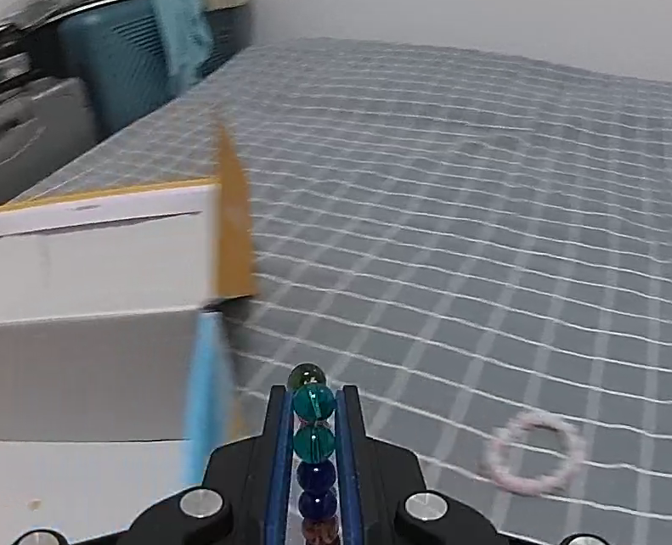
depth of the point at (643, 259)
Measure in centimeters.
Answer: 52.1 cm
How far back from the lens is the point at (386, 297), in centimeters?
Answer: 48.8 cm
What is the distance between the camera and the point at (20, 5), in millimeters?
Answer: 890 mm
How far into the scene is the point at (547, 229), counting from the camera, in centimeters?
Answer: 57.9 cm
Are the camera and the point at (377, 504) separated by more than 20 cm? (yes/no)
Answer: no
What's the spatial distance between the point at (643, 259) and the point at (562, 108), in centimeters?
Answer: 42.6 cm
